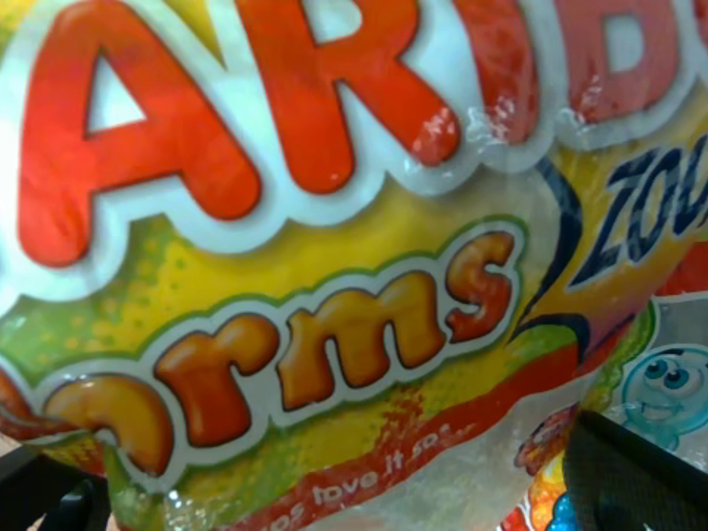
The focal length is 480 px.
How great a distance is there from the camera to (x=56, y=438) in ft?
0.19

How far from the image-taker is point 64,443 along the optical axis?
0.194 feet

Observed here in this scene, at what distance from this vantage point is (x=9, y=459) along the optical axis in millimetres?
69

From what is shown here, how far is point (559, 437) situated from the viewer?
0.281 ft

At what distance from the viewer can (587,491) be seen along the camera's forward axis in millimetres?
88

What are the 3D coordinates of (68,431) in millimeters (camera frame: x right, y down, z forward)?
(-35, 20, 57)

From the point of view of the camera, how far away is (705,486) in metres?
0.07

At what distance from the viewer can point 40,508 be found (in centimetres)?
7.0

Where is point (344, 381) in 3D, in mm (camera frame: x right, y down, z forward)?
(-1, 15, 63)

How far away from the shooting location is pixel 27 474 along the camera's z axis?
2.66 inches

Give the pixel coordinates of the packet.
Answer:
[309, 221]
